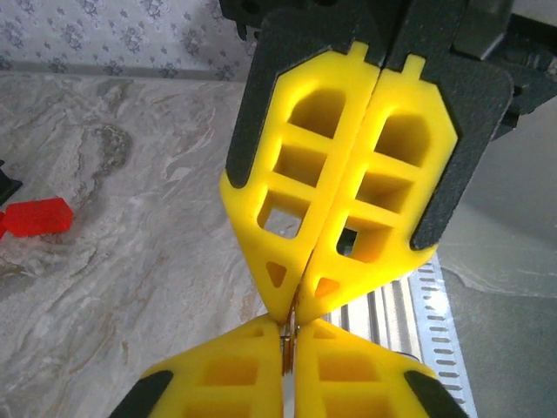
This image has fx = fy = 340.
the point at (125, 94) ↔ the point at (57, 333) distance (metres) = 0.411
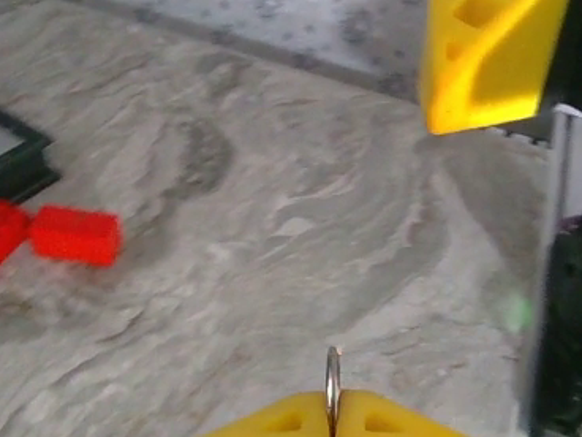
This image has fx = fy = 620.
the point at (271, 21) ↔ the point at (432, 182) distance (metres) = 0.325
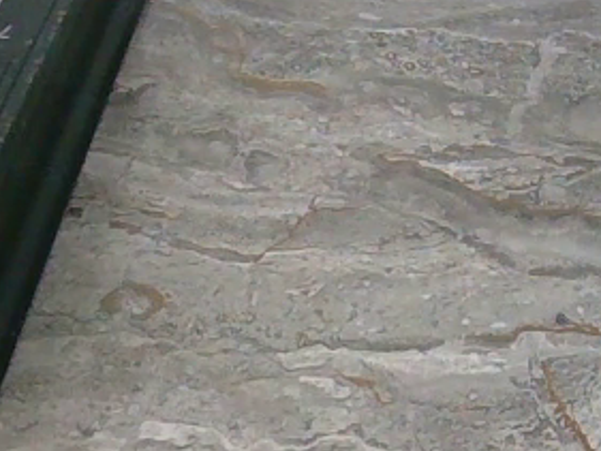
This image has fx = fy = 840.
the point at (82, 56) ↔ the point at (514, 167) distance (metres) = 0.123
